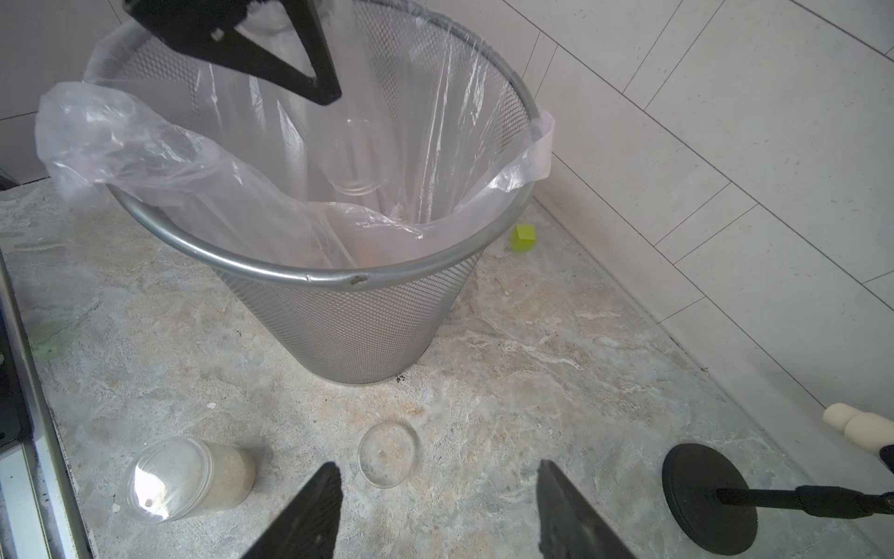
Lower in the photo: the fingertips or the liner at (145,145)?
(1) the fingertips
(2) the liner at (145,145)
1
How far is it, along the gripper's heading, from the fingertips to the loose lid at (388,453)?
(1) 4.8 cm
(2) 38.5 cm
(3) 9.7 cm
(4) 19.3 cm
4
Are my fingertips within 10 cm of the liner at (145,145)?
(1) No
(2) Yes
1
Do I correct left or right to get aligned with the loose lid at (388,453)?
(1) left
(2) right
1
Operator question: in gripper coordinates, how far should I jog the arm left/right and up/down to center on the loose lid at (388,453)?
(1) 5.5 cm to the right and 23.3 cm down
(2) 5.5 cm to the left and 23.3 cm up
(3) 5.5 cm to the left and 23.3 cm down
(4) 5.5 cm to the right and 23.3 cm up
3
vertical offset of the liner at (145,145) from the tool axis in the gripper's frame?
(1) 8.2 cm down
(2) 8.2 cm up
2
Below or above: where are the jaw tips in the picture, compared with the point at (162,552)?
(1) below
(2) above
2
